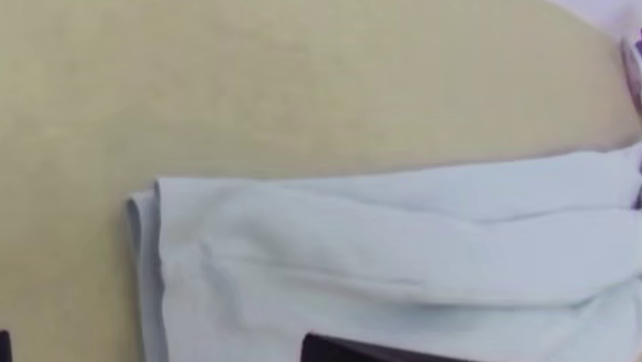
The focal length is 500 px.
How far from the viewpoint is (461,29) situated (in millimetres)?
381

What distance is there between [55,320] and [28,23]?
13.6cm

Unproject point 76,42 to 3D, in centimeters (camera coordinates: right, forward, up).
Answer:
(-10.8, 20.4, 6.6)

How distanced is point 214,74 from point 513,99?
0.855 feet

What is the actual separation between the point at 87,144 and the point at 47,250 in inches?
1.92

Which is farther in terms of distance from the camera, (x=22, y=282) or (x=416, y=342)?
(x=416, y=342)

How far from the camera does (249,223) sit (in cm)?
21.9

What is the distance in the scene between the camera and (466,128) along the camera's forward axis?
1.096 ft

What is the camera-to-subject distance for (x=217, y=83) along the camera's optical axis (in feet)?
0.775

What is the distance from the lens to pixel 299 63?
10.62 inches

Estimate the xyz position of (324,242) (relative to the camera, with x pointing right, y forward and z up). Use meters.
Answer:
(0.002, 0.237, -0.028)

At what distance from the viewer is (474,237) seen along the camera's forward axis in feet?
0.977

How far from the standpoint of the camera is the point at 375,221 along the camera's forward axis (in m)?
0.258

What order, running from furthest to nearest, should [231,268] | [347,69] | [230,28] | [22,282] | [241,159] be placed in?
1. [347,69]
2. [230,28]
3. [241,159]
4. [231,268]
5. [22,282]

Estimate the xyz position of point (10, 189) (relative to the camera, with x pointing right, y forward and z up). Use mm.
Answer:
(-119, 167, -2)

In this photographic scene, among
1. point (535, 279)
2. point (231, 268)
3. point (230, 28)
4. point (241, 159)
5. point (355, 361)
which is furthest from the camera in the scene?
point (535, 279)

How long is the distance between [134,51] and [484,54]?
282 millimetres

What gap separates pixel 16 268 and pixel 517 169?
0.326 metres

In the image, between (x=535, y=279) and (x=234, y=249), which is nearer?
(x=234, y=249)

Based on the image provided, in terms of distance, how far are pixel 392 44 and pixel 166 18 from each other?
0.152 meters

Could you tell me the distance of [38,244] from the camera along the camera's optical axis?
6.56 inches

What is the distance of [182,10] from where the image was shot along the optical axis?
0.241 metres

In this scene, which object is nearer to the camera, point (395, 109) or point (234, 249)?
point (234, 249)
